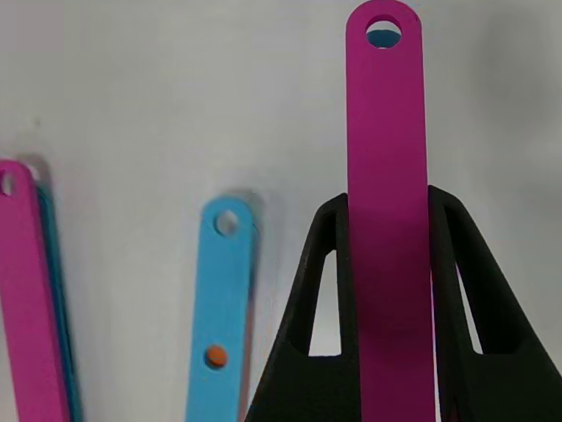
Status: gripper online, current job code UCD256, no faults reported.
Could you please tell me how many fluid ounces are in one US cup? There are 8 US fluid ounces in one US cup.
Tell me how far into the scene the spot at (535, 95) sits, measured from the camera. approx. 16.3 centimetres
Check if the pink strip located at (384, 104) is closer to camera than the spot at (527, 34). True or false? true
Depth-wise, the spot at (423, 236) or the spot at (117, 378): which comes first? the spot at (423, 236)
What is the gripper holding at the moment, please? A pink strip
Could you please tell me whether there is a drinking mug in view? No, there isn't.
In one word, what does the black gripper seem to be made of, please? Plastic
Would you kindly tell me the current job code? UCD256
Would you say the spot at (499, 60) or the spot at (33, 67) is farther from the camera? the spot at (33, 67)
